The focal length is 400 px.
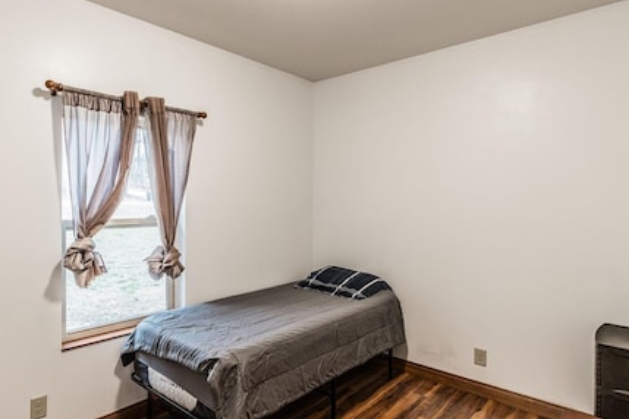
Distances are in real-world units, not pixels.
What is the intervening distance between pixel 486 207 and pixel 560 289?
689mm

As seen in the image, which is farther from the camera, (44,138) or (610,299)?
(610,299)

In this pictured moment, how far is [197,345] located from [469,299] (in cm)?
206

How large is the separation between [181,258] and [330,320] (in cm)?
113

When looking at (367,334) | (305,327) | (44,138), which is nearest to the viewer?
(44,138)

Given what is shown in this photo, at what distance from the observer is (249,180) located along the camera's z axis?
10.9 feet

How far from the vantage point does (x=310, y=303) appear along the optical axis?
302 centimetres

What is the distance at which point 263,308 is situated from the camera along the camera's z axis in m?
2.84

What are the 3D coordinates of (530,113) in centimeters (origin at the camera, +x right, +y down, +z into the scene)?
(143, -65, 289)

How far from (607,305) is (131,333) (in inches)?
115

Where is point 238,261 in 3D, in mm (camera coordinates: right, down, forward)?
(-642, 425, 3236)

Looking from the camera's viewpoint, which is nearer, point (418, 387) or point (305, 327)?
point (305, 327)

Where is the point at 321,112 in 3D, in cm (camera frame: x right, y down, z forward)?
(5, -97, 398)

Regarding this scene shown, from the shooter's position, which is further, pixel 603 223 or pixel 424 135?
pixel 424 135

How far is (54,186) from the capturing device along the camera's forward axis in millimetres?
2085

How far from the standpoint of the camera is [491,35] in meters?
3.01

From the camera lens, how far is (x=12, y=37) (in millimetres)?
1914

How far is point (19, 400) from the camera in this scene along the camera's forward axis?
197 centimetres

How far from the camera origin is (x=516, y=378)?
9.71 feet

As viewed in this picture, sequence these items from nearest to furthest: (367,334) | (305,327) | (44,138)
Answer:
(44,138) < (305,327) < (367,334)

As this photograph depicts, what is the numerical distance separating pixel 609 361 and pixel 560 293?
56 cm

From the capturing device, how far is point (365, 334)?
2.94 meters

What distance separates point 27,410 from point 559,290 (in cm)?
324
